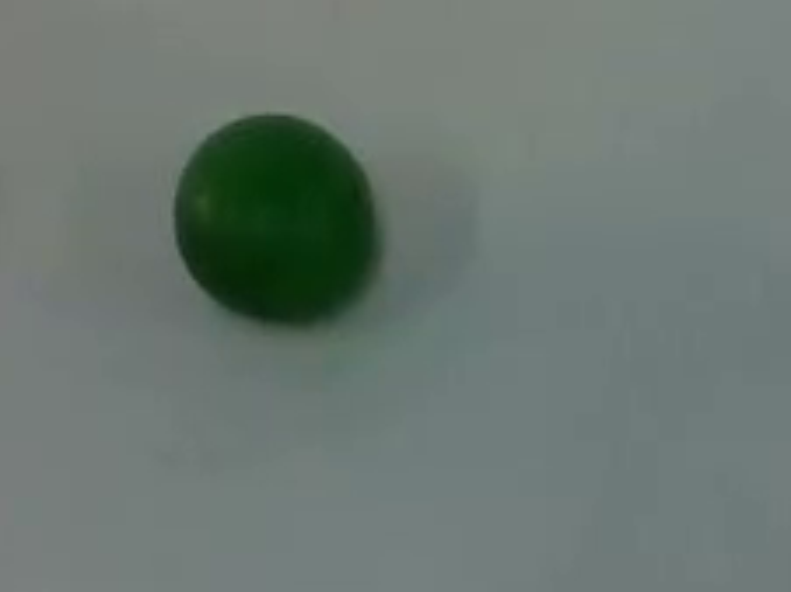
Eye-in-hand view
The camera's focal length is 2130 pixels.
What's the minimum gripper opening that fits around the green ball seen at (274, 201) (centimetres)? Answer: 4.2 centimetres
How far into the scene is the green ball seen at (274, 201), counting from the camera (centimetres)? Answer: 45.3 centimetres
